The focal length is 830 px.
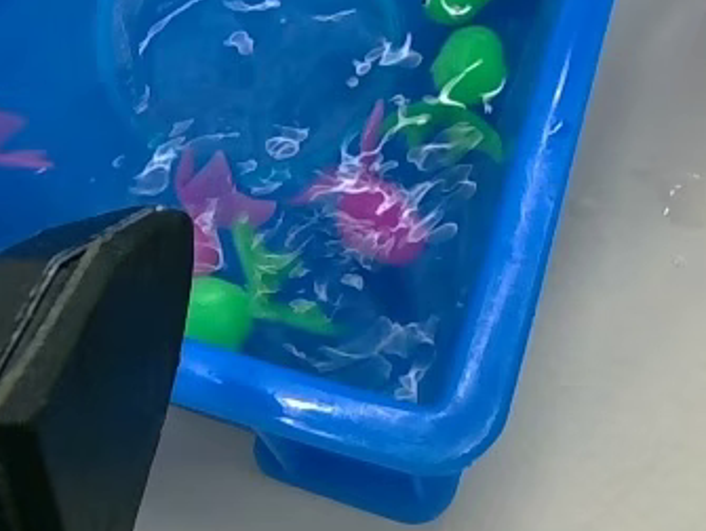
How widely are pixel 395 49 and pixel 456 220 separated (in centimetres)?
4.8

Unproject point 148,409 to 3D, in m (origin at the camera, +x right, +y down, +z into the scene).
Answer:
(-0.020, 0.014, 0.085)

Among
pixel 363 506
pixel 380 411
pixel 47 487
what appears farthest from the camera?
pixel 363 506

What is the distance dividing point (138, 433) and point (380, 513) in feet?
0.373

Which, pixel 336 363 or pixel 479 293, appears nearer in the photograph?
pixel 479 293

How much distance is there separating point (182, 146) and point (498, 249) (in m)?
0.087

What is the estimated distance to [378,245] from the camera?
0.622 ft

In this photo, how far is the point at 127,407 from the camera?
0.078m

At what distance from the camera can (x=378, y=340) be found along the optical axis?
0.615 feet

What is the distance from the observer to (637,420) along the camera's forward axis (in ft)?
0.645

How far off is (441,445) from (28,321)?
74mm

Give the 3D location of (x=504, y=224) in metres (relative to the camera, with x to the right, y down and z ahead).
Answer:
(0.027, -0.007, 0.145)

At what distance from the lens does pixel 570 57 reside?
0.518 ft

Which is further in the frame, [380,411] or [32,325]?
[380,411]

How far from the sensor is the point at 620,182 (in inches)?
8.77

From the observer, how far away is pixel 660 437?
0.640ft

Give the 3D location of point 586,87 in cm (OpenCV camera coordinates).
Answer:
(4.5, -3.5, 15.7)

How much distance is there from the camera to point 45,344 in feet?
0.216

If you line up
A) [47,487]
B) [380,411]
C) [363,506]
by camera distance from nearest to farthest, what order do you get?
[47,487] < [380,411] < [363,506]

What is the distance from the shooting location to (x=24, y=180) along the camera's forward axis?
0.201 m

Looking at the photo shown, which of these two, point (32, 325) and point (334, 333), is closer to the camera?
point (32, 325)

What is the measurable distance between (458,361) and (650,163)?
0.123 meters
